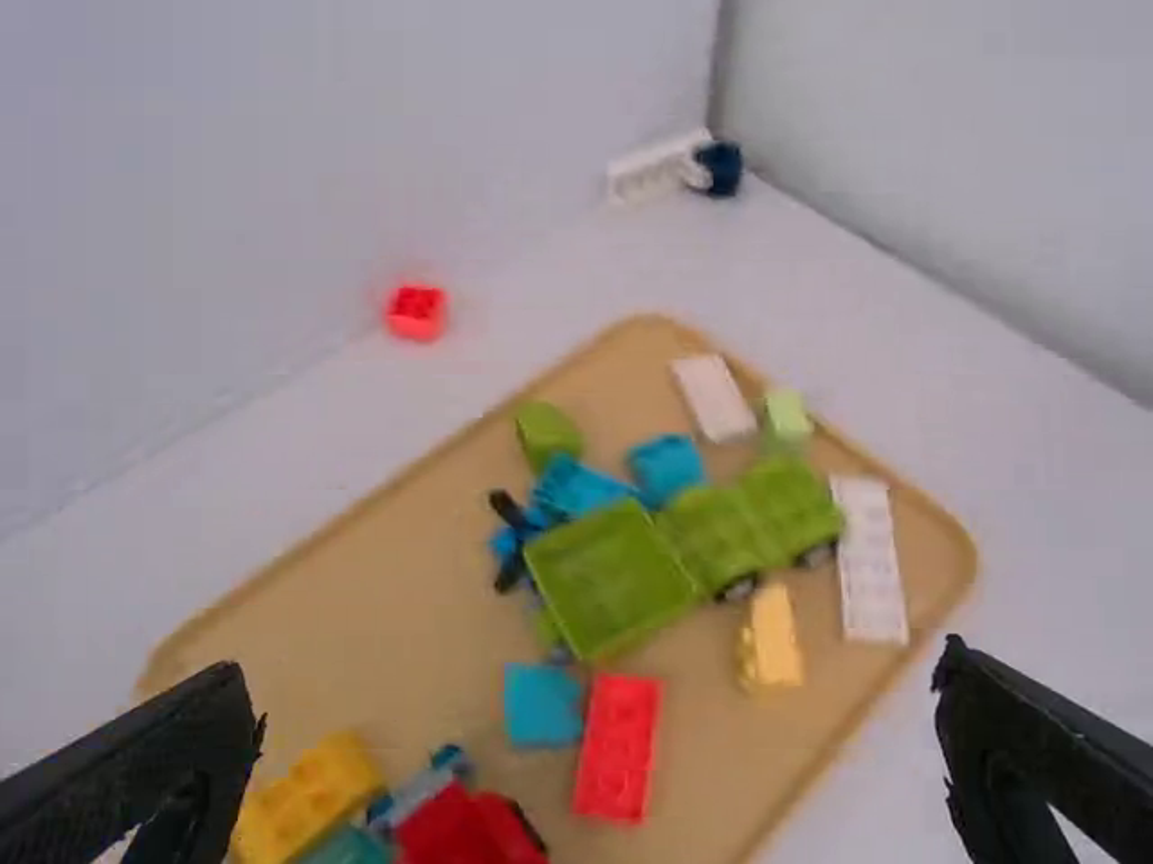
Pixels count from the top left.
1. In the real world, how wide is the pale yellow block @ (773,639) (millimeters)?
27
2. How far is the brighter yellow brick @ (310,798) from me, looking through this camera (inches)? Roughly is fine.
12
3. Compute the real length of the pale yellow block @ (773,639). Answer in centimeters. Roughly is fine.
5
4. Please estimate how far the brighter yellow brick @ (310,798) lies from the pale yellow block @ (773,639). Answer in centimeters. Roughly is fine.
22
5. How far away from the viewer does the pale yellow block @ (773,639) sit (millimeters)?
332
